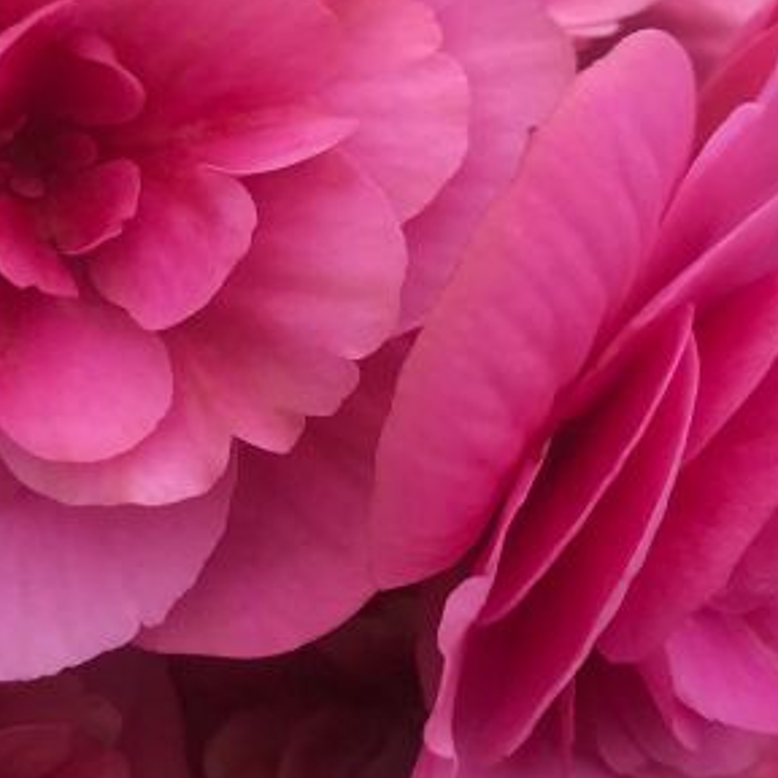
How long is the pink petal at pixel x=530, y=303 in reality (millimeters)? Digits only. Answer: 37
